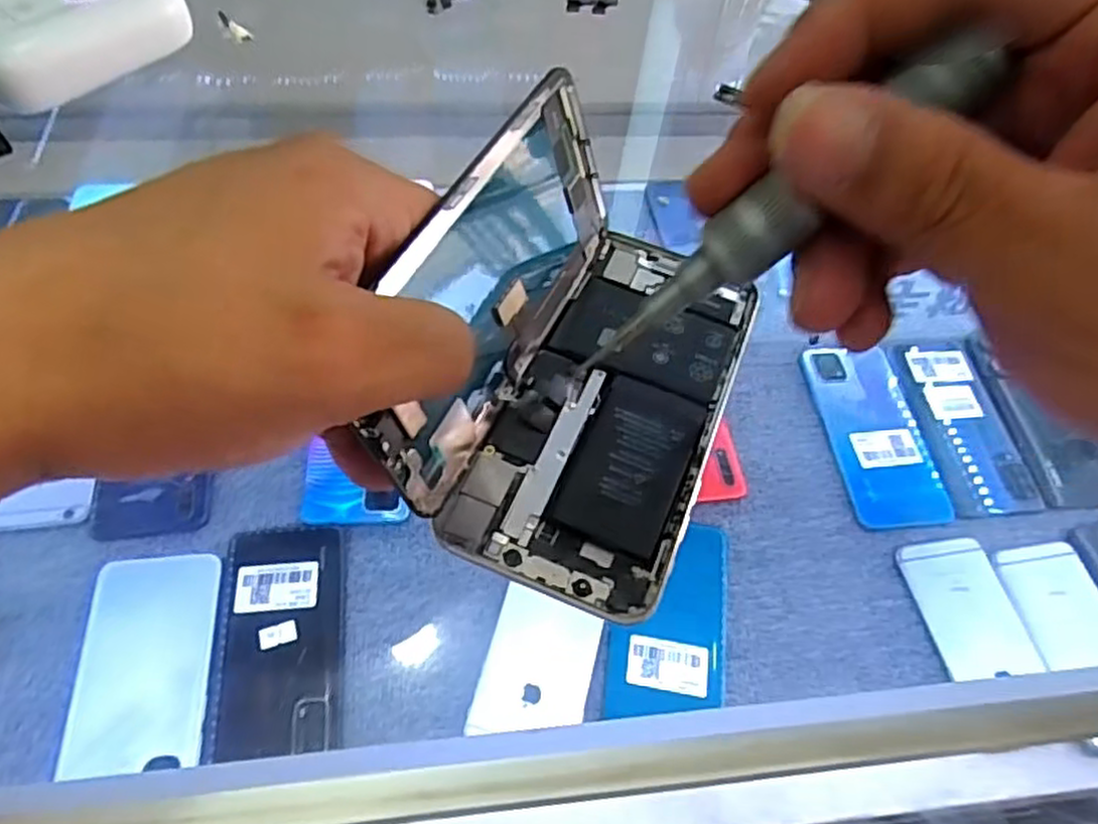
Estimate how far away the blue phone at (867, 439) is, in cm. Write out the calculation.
Edges: (843, 349), (910, 527)
True size across the view ≈ 14.8 cm
Size in pixels = sqrt((910 - 843)^2 + (527 - 349)^2) = 190 px
Focal length ≈ 740 px
Depth = focal length * true size / size in pixels = 740 * 14.8 / 190 = 57.6 cm
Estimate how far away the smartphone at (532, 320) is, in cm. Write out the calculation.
Edges: (575, 84), (402, 500)
True size across the view ≈ 13.5 cm
Size in pixels = sqrt((575 - 402)^2 + (500 - 84)^2) = 451 px
Depth = focal length * true size / size in pixels = 740 * 13.5 / 451 = 22.2 cm
